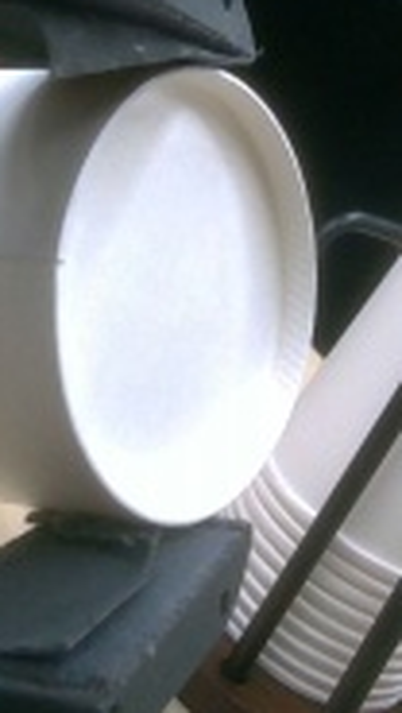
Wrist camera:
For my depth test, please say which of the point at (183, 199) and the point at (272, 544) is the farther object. the point at (272, 544)
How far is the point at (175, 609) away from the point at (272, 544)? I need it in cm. 15.6 cm
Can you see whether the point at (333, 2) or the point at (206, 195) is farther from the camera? the point at (333, 2)
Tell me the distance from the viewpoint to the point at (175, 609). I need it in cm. 8.9 cm
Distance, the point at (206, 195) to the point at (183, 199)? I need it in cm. 0.6 cm
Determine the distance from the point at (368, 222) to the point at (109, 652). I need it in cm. 20.5 cm
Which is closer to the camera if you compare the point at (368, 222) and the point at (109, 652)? the point at (109, 652)
